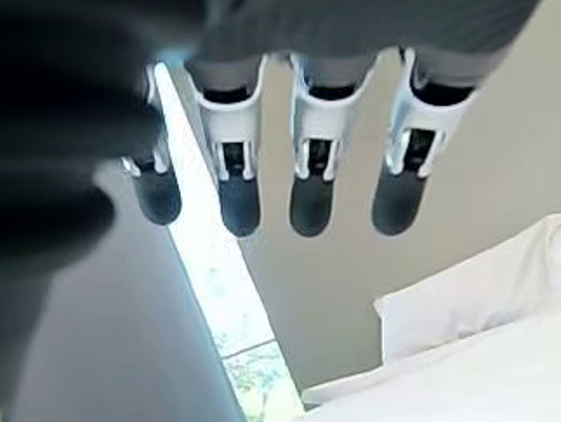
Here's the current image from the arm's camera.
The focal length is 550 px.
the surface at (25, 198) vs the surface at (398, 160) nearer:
surface at (25, 198)
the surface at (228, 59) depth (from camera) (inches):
3.9
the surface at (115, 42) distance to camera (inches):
2.5
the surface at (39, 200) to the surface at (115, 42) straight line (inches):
0.8
